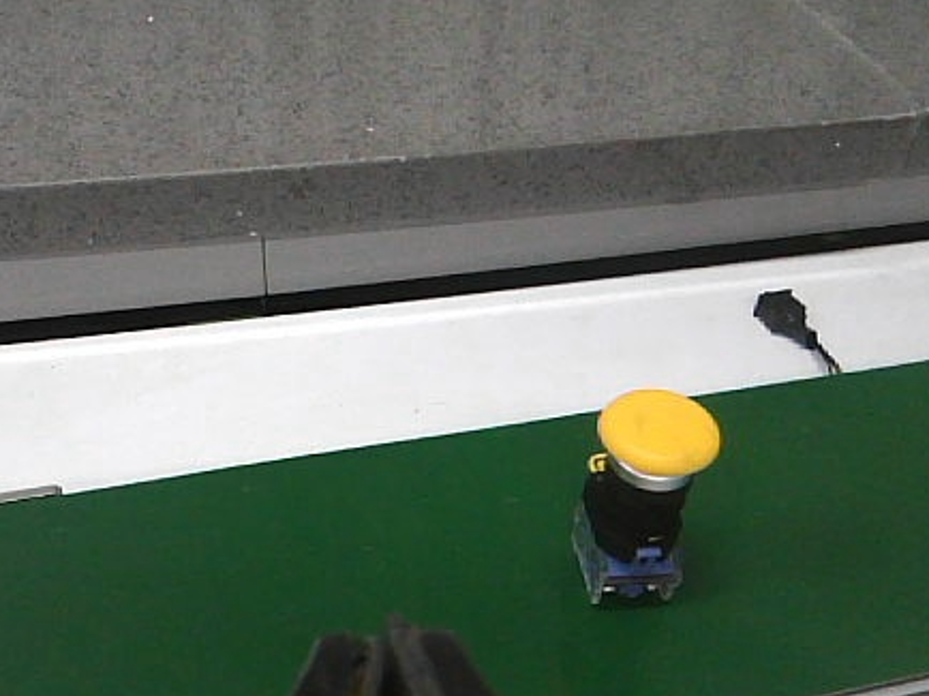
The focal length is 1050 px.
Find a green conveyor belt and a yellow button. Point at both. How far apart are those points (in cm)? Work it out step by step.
Green conveyor belt: at (65, 664), depth ≈ 35.5 cm
Yellow button: at (656, 429), depth ≈ 32.4 cm
Offset across the image ≈ 20.7 cm
Depth offset = 35.5 - 32.4 = 3.1 cm
Straight-line distance = √(offset across the image² + depth offset²) = √(20.7² + 3.1²) = 20.9 cm
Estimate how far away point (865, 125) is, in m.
0.581
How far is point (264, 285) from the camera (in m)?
0.594
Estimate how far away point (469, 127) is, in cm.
56.4
